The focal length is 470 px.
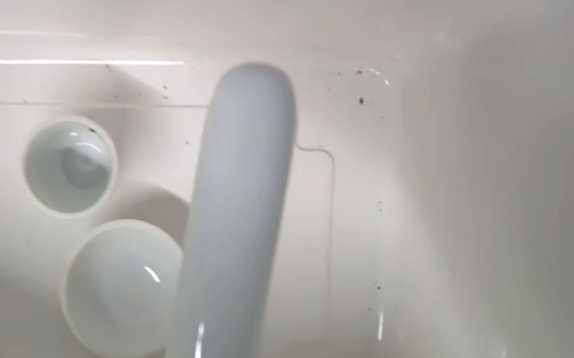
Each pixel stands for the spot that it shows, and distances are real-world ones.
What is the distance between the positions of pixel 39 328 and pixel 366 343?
17.8 centimetres

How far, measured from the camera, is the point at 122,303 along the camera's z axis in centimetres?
23.5

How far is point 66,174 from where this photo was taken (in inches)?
8.97

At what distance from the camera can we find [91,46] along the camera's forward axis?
9.12 inches

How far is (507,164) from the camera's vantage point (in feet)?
0.647

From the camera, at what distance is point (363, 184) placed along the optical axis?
0.265m

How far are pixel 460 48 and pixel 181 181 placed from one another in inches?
5.31

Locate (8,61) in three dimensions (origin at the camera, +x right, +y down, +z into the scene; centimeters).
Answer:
(-14.7, -5.9, 22.2)

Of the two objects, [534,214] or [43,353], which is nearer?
[534,214]

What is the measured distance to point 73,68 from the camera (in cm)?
22.9

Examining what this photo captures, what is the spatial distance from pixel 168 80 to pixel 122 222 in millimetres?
74

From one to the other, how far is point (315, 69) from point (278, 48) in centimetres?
2.5

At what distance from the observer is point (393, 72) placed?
26.6 centimetres

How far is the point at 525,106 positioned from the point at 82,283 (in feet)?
0.675

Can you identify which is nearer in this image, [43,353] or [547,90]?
[547,90]

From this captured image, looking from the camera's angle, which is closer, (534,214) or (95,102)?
(534,214)

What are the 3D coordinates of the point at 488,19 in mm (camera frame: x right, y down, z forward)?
(68, -53, 199)

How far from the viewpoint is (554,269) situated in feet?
0.578

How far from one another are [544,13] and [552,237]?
0.068 metres

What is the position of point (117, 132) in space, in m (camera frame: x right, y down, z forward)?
(-0.091, -0.024, 0.235)

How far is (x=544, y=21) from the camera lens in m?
0.181
